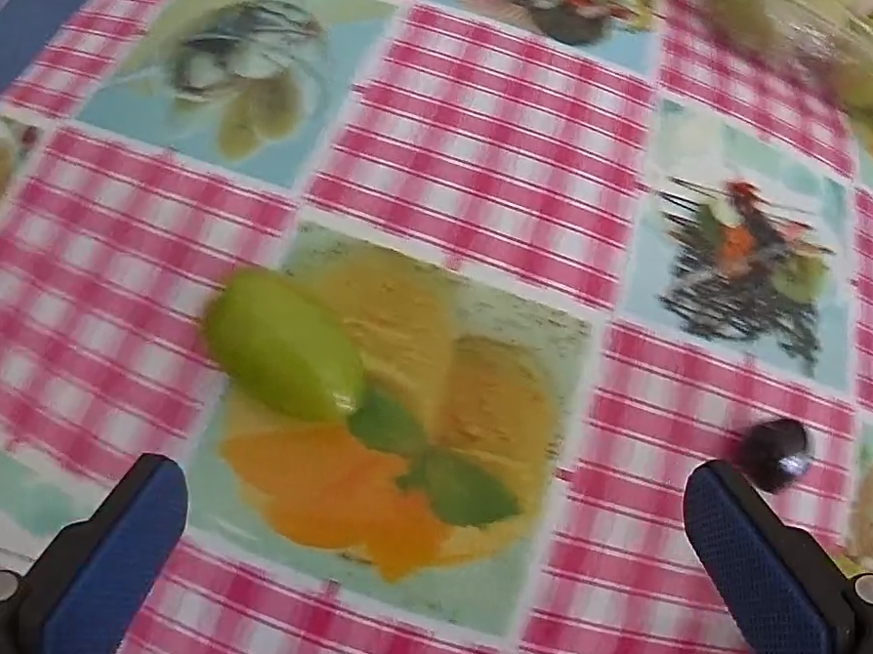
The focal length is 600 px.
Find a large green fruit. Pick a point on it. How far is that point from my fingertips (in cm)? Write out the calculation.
Where the fingertips would meet: pixel (428, 438), depth ≈ 13.1 cm
Large green fruit: pixel (275, 338), depth ≈ 16.6 cm
Ahead = object depth - fingertip depth = 16.6 - 13.1 = 3.5 cm
Right of the fingertips ≈ -4.4 cm
Down from the fingertips ≈ -1.9 cm
Distance = √(ahead² + right² + down²) = √(3.5² + (-4.4)² + (-1.9)²) = 5.9 cm
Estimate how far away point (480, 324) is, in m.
0.208
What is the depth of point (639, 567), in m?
0.177
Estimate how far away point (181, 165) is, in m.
0.222
